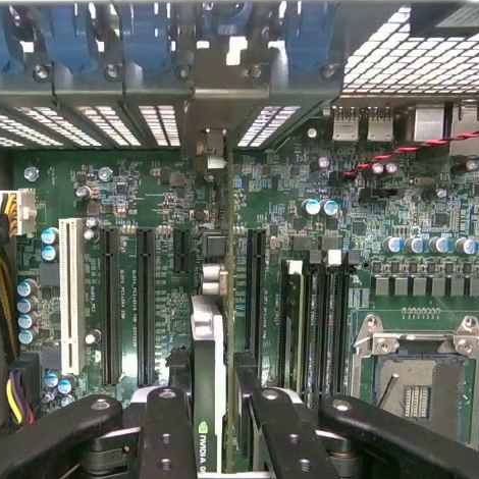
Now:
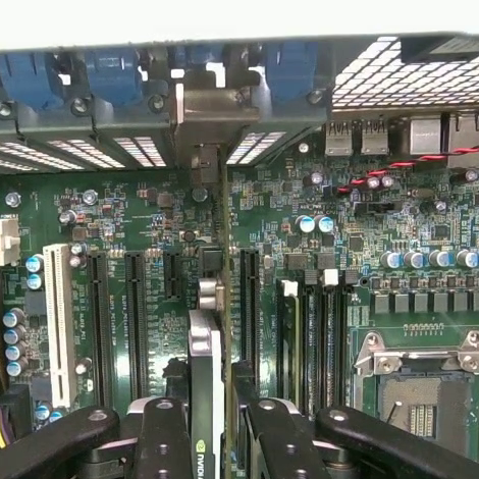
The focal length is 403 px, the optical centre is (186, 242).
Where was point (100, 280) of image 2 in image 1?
[112, 254]
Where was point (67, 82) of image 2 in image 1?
[101, 48]
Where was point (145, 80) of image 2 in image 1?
[173, 49]
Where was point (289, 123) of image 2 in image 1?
[304, 95]
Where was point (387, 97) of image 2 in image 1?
[394, 83]
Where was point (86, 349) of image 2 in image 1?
[95, 321]
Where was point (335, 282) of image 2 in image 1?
[338, 263]
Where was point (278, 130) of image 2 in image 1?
[293, 104]
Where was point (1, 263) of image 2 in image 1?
[19, 232]
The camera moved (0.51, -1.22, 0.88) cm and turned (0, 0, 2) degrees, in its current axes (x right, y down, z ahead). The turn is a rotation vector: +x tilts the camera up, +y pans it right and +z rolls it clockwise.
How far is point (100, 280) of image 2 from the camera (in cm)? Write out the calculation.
Same point in image 1: (112, 254)
Lens distortion: small
With the camera's turn undone = (112, 254) rotated by (0, 0, -2) degrees = (112, 257)
Disparity in y = 257 - 280 = -23 px
Pixels from centre = 257 - 242 = 15 px
Depth = (focal length · move down - pixels from centre · move ahead) / disparity = (403 · (-1.22) - 15 · 0.88) / (-23) = (-491.66 - 13.2) / (-23) = -504.86 / (-23) = 22.0 cm
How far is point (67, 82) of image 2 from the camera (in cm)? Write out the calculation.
Same point in image 1: (101, 48)
Lens distortion: small
With the camera's turn undone = (101, 48) rotated by (0, 0, -2) degrees = (94, 51)
Disparity in y = 51 - 82 = -31 px
Pixels from centre = 51 - 242 = -191 px
Depth = (focal length · move down - pixels from centre · move ahead) / disparity = (403 · (-1.22) - (-191) · 0.88) / (-31) = (-491.66 - (-168.08)) / (-31) = -323.58 / (-31) = 10.4 cm
